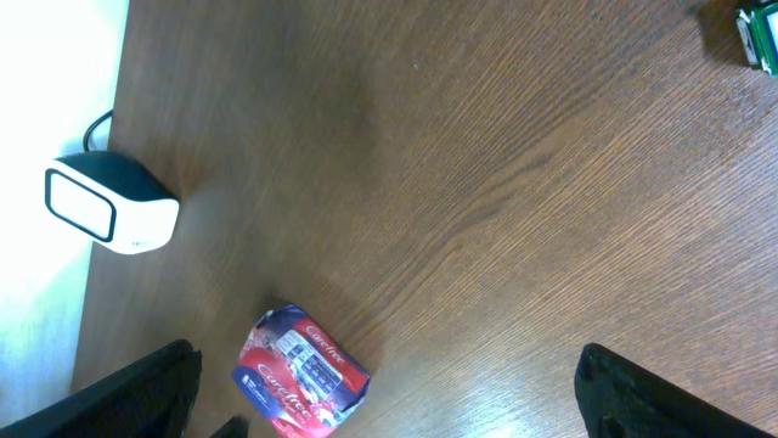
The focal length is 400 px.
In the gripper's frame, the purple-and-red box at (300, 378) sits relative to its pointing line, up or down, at 0.23 m down.
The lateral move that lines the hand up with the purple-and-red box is 0.08 m to the left.
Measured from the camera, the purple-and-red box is 0.38 m away.
